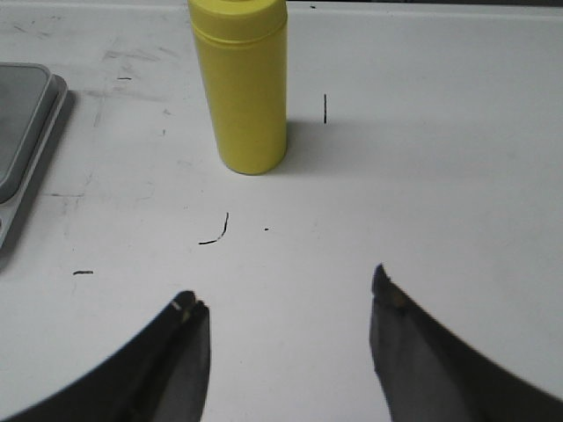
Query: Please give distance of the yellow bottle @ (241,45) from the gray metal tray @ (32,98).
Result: 23.2 centimetres
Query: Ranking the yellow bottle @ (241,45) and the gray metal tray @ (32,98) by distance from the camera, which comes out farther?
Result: The gray metal tray
